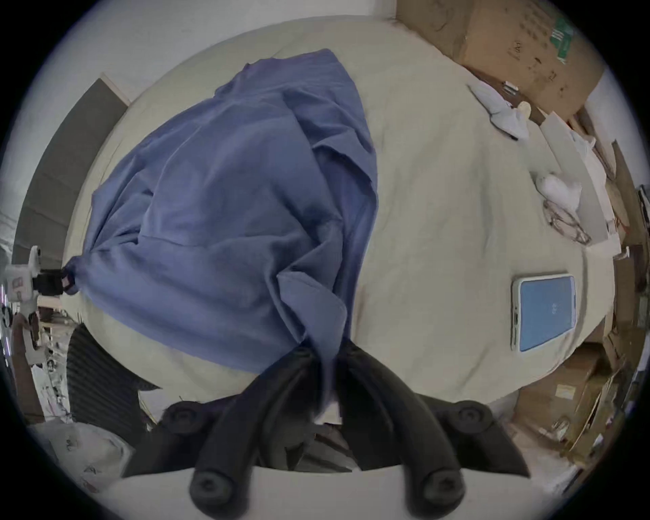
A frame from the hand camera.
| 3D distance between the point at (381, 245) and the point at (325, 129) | 11 cm |
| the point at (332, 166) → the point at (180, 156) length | 16 cm |
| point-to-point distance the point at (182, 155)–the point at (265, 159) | 10 cm |
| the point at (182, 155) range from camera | 15 cm |
